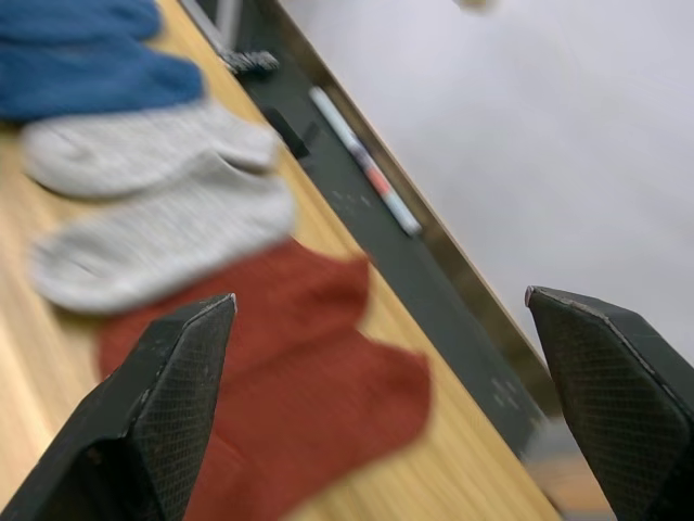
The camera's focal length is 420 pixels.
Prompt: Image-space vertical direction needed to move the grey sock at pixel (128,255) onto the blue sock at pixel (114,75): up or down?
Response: up

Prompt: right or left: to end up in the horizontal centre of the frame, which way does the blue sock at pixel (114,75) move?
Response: right

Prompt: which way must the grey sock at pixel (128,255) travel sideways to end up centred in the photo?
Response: right

